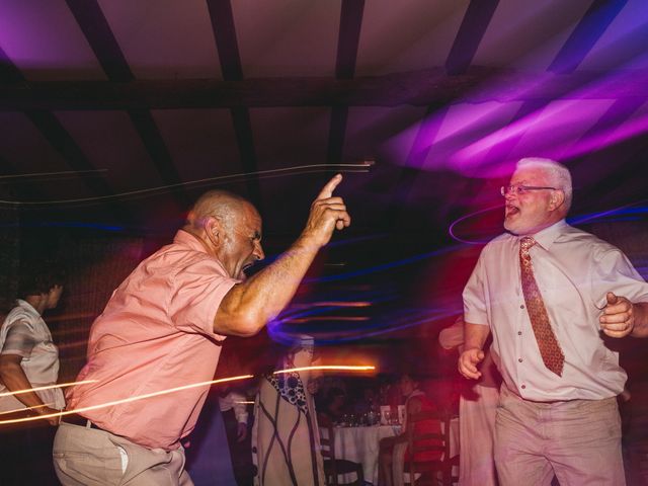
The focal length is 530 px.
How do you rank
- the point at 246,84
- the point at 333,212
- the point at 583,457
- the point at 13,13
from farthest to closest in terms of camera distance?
the point at 246,84 → the point at 13,13 → the point at 583,457 → the point at 333,212

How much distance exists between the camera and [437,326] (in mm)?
12383

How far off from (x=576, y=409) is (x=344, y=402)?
5.60m

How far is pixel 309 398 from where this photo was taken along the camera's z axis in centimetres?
532

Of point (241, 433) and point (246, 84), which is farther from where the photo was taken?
point (241, 433)

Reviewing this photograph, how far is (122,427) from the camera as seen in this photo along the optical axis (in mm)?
2135

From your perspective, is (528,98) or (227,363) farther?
(227,363)

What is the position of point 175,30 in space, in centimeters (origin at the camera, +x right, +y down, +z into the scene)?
(-116, -165, 409)

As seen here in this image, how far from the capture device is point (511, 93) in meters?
4.75

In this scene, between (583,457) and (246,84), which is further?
(246,84)

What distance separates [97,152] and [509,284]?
4.71 m

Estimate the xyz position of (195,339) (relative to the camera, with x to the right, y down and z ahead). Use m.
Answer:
(-0.55, 0.42, 2.27)

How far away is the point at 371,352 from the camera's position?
12789mm

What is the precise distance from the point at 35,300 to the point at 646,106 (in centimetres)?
630

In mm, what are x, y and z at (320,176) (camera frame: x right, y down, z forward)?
(-46, -870, 6895)

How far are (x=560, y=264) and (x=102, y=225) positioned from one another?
20.7ft

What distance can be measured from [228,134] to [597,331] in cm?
410

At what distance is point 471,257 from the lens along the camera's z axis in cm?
1084

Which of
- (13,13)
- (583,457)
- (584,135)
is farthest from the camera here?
(584,135)

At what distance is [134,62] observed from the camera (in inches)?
174

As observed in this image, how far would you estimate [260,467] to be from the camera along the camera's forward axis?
5.09 m

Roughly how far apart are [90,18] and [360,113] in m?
2.61

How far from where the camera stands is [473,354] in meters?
2.98
